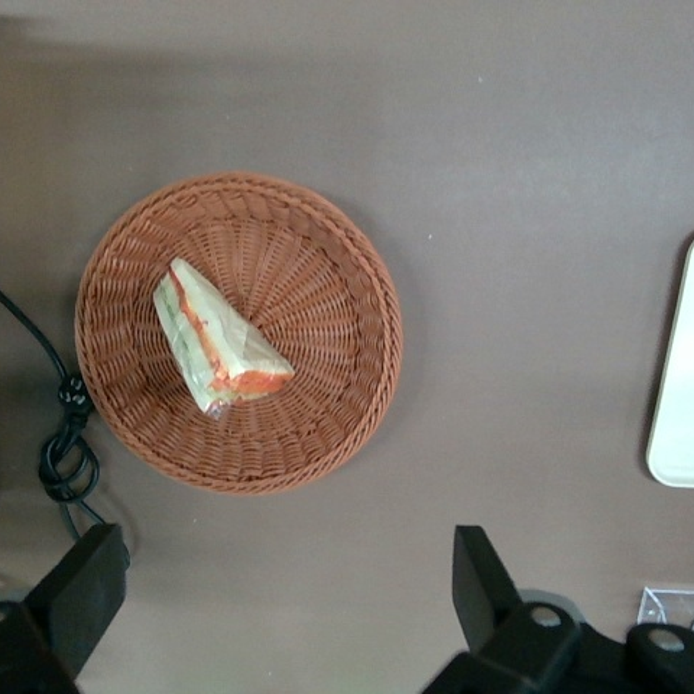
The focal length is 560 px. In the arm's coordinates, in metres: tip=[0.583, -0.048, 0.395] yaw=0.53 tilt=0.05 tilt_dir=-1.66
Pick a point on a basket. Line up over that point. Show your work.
Basket: at (278, 249)
Going straight down, the gripper lands at: (331, 326)
Gap right in the picture ≈ -0.049 m
Gap up in the picture ≈ 0.073 m
Picture right, in the arm's axes = (cos(yaw), sin(yaw)) = (cos(0.53), sin(0.53)) = (0.863, 0.506)
Picture up, in the arm's axes = (-sin(yaw), cos(yaw)) = (-0.506, 0.863)
Move = gap right · picture right + gap up · picture up = -0.049 · (0.863, 0.506) + 0.073 · (-0.506, 0.863) = (-0.079, 0.038) m
Target = tip + move = (0.583, -0.048) + (-0.079, 0.038) = (0.504, -0.010) m
Distance to move = √((-0.079)² + 0.038²) = 0.088 m
Lined up before the move (within 0.02 m)? 0.088 ≥ 0.02, so no
